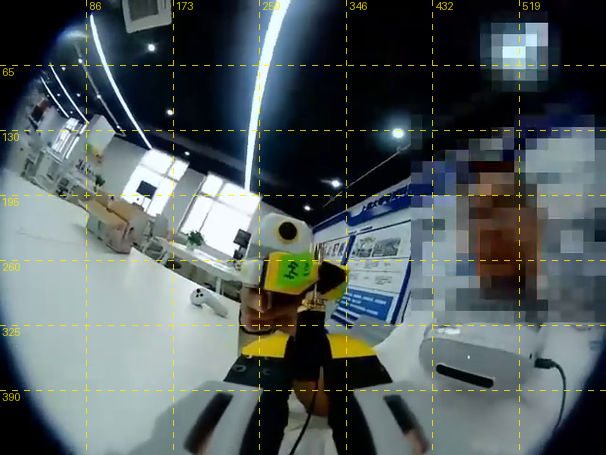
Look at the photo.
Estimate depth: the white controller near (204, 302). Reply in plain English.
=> The white controller near (204, 302) has a depth from the camera of 55 cm.
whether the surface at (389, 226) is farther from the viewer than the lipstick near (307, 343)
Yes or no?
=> yes
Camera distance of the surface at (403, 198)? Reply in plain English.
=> The z-distance from the camera to the surface at (403, 198) is 226 cm.
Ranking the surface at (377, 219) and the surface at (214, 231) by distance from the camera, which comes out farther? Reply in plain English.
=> As for the surface at (377, 219) and the surface at (214, 231), the farther away is the surface at (214, 231).
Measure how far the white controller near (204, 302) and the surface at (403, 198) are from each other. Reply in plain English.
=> The Euclidean distance from the white controller near (204, 302) to the surface at (403, 198) measures 239 cm.
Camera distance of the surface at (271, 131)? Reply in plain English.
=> The distance from the camera to the surface at (271, 131) is 285 cm.
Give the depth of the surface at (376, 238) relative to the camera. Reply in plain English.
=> The camera is separated from the surface at (376, 238) by 251 cm.
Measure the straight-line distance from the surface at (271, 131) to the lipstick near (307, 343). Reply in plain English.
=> A straight line from the surface at (271, 131) to the lipstick near (307, 343) would be 334 cm long.
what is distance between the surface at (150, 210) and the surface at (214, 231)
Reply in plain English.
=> From the surface at (150, 210) to the surface at (214, 231) it is 181 cm.
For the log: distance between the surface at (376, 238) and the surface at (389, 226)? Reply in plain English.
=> The surface at (376, 238) and the surface at (389, 226) sit about 25 cm from each other.
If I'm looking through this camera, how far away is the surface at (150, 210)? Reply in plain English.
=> Measured from the camera, the surface at (150, 210) is 375 cm away.
